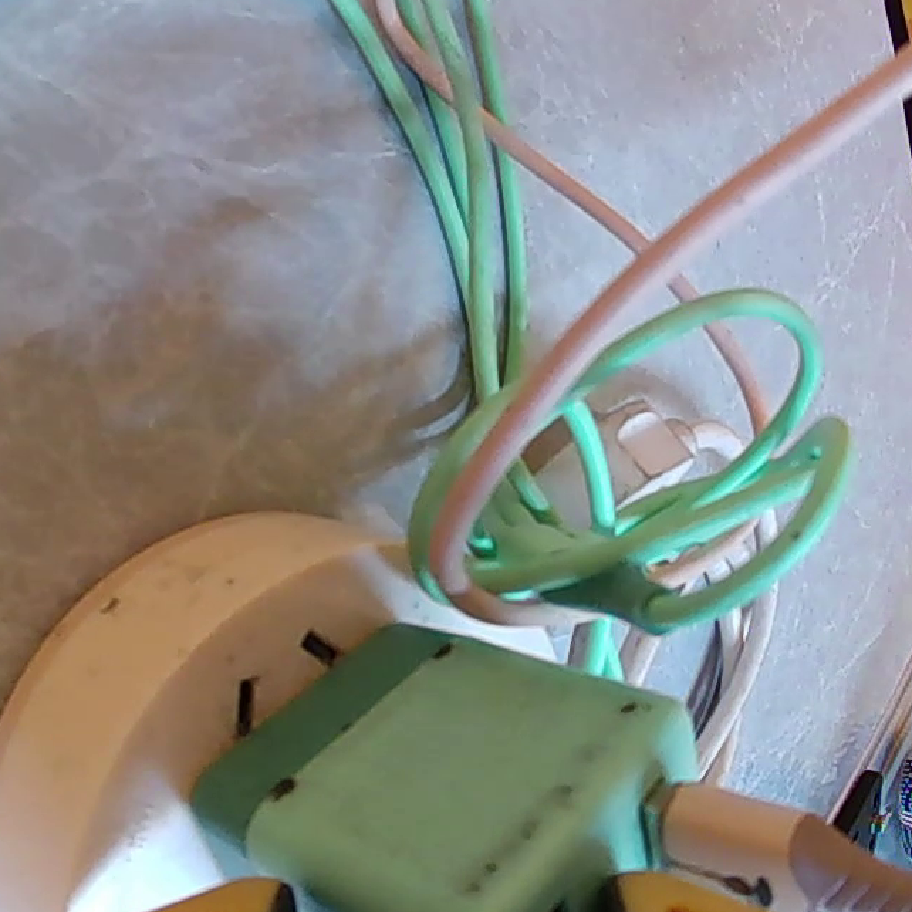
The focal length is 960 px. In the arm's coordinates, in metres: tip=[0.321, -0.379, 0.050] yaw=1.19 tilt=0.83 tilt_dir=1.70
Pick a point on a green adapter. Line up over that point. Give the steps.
Green adapter: at (445, 790)
Spot straight below the gripper: (357, 865)
Offset right in the image ≈ 0.006 m
Offset up in the image ≈ 0.009 m
Image right, in the arm's axes = (cos(yaw), sin(yaw)) = (cos(1.19), sin(1.19)) = (0.372, 0.928)
Image up, in the arm's axes = (-sin(yaw), cos(yaw)) = (-0.928, 0.372)
Move = offset right × image right + offset up × image up = 0.006 × (0.372, 0.928) + 0.009 × (-0.928, 0.372) = (-0.006, 0.009) m
Target = tip + move = (0.321, -0.379) + (-0.006, 0.009) = (0.315, -0.370) m
Length of the move = √((-0.006)² + 0.009²) = 0.011 m
Lined up before moving (within 0.02 m)? 0.011 < 0.02, so yes
